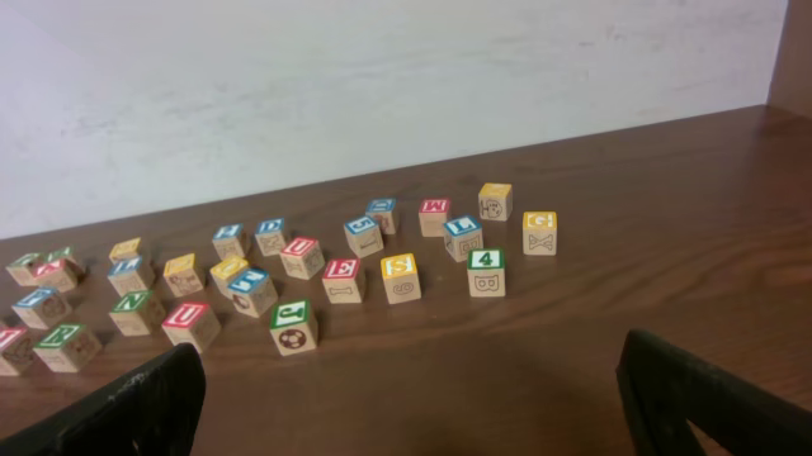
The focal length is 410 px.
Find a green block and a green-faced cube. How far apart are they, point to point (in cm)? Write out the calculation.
Green block: pixel (292, 312), depth ≈ 33.4 cm
Green-faced cube: pixel (69, 347), depth ≈ 34.9 cm
Difference in the image plane ≈ 20.0 cm
Depth difference = 34.9 − 33.4 = 1.5 cm
Total distance = √(difference in the image plane² + depth difference²) = √(20.0² + 1.5²) = 20.1 cm
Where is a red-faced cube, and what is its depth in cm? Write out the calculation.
Location: (190, 323)
Opposite edges: (176, 309), (210, 343)
Span in the image = √((210 − 176)² + (343 − 309)²) = 48 px
True span ≈ 4.2 cm
Distance from the camera = focal length × true span / span in the image = 410 × 4.2 / 48 = 35.9 cm
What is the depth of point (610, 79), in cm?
56.9
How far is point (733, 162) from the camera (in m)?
0.474
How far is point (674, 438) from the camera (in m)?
0.080
